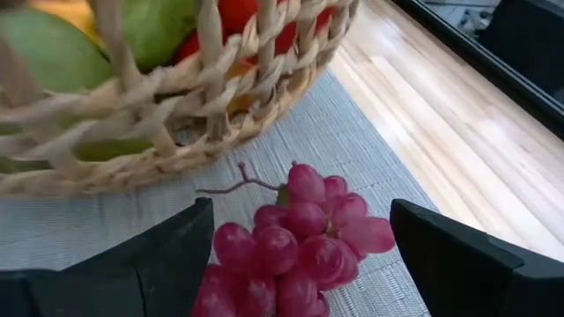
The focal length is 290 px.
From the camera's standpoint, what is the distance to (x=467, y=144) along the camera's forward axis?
277 millimetres

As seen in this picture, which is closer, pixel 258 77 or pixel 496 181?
pixel 258 77

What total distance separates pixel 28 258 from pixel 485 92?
463mm

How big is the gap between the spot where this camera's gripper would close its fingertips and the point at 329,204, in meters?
0.039

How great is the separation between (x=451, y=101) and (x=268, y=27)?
30.3cm

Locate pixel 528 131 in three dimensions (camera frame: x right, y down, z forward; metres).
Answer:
(0.279, -0.033, 0.317)

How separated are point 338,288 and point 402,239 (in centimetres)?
8.1

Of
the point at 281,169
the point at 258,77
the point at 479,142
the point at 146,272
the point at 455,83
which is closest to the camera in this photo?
the point at 146,272

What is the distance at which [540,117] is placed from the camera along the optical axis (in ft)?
1.094

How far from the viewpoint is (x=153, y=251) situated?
0.215ft

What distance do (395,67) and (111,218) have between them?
1.114 feet

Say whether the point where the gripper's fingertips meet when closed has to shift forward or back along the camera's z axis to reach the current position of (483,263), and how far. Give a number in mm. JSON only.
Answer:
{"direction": "back", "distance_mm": 45}

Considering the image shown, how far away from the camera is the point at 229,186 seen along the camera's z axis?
194mm

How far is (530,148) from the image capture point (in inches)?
11.67

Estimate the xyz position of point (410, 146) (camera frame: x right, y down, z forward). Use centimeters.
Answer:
(11.8, -1.3, 25.8)

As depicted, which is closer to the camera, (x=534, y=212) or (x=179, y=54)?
(x=179, y=54)

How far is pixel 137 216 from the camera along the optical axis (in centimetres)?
16.8

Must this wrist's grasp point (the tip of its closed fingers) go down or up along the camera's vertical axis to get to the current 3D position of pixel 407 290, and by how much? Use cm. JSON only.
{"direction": "down", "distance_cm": 6.0}

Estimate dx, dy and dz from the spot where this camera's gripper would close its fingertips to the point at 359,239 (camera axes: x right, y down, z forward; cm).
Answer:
(2.7, 1.8, 2.5)

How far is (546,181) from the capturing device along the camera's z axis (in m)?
0.266

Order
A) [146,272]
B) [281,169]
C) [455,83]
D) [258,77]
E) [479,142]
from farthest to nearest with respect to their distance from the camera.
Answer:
[455,83] > [479,142] > [281,169] > [258,77] > [146,272]

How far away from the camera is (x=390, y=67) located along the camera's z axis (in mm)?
349

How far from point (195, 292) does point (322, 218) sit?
69 mm

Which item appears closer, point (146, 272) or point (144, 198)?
point (146, 272)

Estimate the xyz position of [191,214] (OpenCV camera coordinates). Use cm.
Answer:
(-2.8, 1.7, 9.0)

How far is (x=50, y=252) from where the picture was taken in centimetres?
14.7

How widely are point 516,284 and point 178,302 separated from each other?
0.079m
